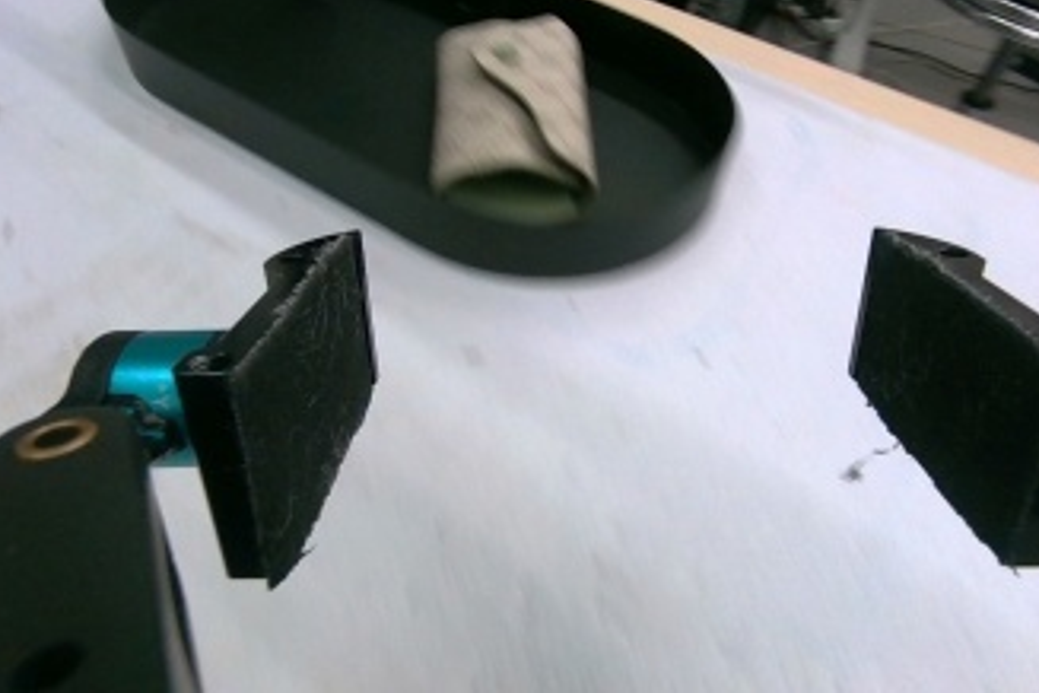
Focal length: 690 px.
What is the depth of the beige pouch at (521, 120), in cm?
26.6
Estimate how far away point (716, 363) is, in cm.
23.2
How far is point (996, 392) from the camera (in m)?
0.08
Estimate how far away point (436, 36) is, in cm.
34.5
